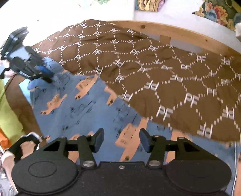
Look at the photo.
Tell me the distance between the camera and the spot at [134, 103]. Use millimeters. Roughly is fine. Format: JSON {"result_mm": 252}
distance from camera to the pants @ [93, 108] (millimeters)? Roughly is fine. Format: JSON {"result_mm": 250}
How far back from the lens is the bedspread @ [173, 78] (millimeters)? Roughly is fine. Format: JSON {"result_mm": 259}
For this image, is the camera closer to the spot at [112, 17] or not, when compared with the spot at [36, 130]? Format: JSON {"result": false}
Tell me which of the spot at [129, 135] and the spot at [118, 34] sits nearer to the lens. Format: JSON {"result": "spot at [129, 135]"}
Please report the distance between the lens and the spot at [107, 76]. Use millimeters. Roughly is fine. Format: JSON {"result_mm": 341}
